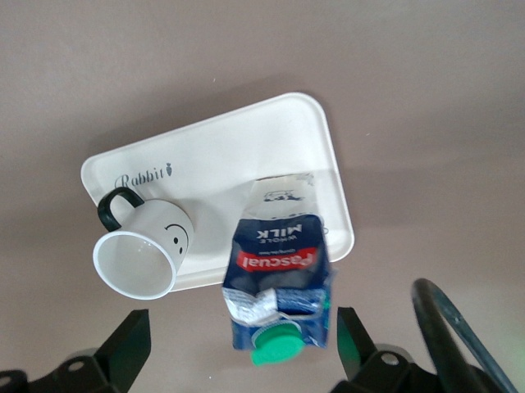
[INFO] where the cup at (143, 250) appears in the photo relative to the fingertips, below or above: above
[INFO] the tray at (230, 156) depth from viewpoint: 36.6cm
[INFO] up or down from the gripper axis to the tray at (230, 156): up
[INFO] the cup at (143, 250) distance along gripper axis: 23.7cm
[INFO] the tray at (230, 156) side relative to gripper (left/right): left
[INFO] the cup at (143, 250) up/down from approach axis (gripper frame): down by 3.4cm
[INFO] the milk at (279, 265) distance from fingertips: 5.6cm
